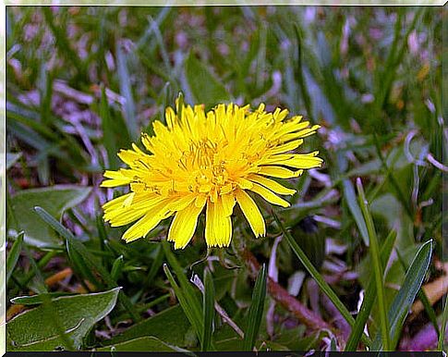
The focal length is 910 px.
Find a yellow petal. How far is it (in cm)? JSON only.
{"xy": [251, 213], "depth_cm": 15.5}
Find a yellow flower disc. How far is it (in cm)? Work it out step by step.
Location: (209, 170)
Edge pixels: (103, 207), (318, 128)
Size in the image = sqrt((318 - 103)**2 + (207 - 128)**2) = 229 px
Real size ~ 4.0 cm
Distance = focal length * real size / size in the image = 910 * 4.0 / 229 = 15.9 cm
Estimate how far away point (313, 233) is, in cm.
18.6
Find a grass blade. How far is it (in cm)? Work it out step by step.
Location: (375, 264)
Edge pixels: (358, 178), (388, 350)
Size in the image = sqrt((388 - 358)**2 + (350 - 178)**2) = 175 px
Real size ~ 2.9 cm
Distance = focal length * real size / size in the image = 910 * 2.9 / 175 = 15.1 cm
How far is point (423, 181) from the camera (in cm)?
20.1
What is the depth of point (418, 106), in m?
0.227
